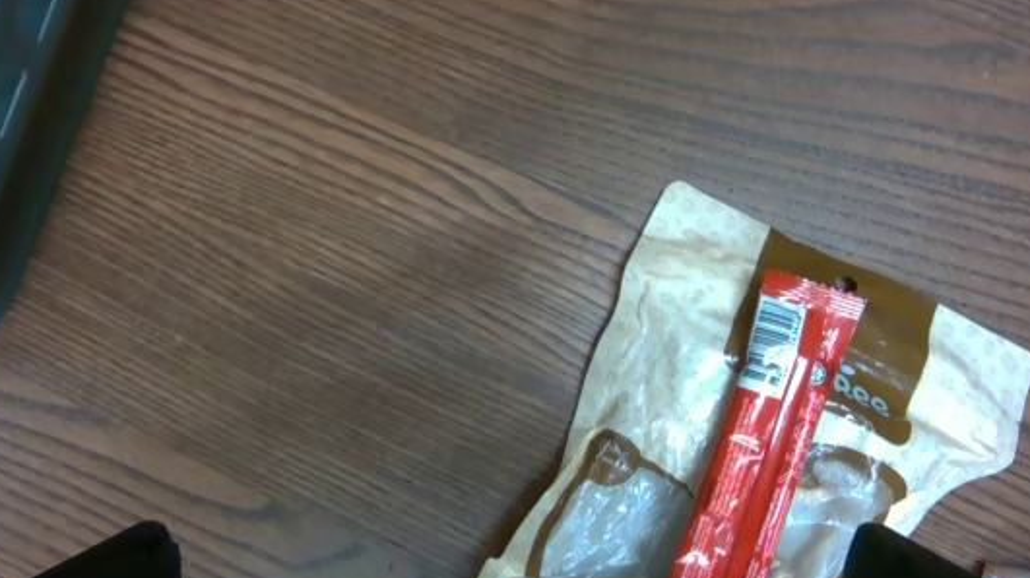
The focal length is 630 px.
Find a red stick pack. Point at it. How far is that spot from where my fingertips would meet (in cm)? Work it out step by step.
Where the fingertips would meet: at (496, 560), depth ≈ 9.5 cm
Red stick pack: at (807, 315), depth ≈ 21.2 cm
Forward = object depth - fingertip depth = 21.2 - 9.5 = 11.7 cm
Right of the fingertips ≈ 10.4 cm
Down from the fingertips ≈ -4.1 cm
Distance = sqrt(forward^2 + right^2 + down^2) = sqrt(11.7^2 + 10.4^2 + (-4.1)^2) = 16.2 cm
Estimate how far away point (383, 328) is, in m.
0.257
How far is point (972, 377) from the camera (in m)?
0.233
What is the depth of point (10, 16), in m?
0.205
